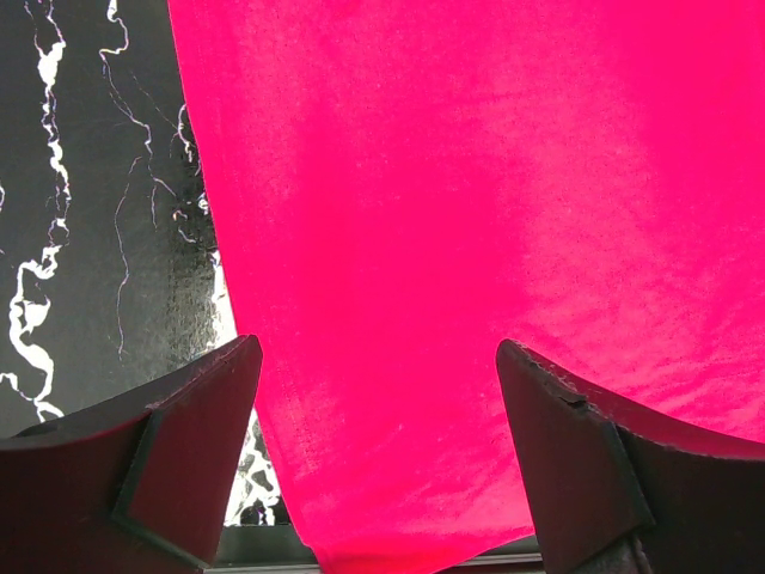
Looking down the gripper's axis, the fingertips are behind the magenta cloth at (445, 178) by 0.19 m.
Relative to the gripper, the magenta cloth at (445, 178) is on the right.
